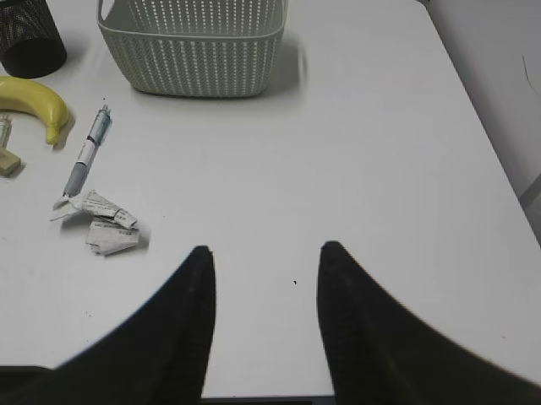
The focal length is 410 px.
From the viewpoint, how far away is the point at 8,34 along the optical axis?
0.48 m

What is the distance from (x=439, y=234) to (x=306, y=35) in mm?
346

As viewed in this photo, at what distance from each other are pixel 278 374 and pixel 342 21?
50.2cm

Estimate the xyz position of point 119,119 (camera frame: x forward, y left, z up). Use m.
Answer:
(0.479, 0.175, 0.078)

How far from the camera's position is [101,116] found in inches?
18.83

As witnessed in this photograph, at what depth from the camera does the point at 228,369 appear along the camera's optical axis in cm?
31.3

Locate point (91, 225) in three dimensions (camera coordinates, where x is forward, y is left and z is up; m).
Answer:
(0.371, 0.160, -0.035)

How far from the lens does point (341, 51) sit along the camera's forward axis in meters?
0.57

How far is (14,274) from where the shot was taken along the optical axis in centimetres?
35.7

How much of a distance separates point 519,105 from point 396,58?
0.16 meters

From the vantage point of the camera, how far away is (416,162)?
0.45m

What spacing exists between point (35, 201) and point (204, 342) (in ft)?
1.22

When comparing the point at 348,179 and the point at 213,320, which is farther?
the point at 348,179

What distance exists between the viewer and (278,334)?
329 mm

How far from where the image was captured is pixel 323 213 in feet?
1.32

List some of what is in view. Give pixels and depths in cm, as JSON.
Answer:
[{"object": "waste paper", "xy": [102, 226], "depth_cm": 37.1}]

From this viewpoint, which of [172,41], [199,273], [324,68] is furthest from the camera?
[324,68]

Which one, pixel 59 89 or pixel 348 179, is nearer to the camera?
pixel 348 179
